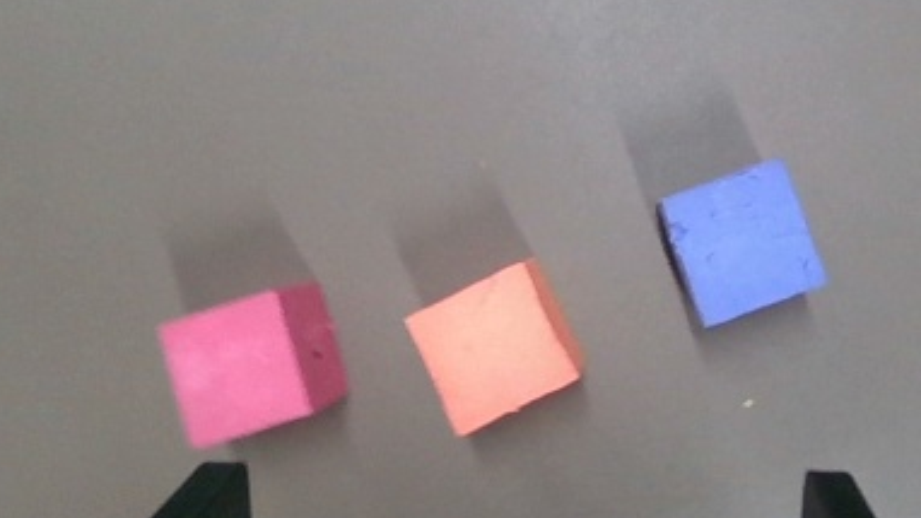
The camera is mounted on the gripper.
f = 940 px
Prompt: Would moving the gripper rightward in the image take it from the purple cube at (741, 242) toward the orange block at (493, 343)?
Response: no

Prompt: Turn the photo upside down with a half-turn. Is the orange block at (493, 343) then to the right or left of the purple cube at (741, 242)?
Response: right

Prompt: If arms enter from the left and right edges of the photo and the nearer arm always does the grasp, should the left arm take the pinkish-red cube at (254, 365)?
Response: yes

